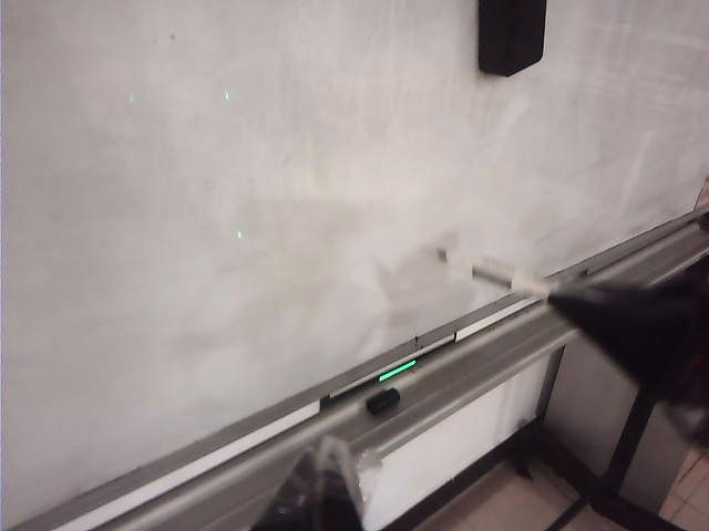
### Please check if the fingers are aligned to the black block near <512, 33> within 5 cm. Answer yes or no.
no

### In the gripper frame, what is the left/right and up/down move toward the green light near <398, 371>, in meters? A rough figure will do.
0.04 m right, 0.27 m down

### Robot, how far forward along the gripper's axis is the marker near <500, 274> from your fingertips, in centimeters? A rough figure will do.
24 cm

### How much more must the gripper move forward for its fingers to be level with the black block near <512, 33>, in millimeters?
355 mm

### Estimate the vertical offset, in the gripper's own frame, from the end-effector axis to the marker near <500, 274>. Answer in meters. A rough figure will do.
0.10 m down

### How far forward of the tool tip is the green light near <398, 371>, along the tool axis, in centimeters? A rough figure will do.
34 cm

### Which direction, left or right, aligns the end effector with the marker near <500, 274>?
right

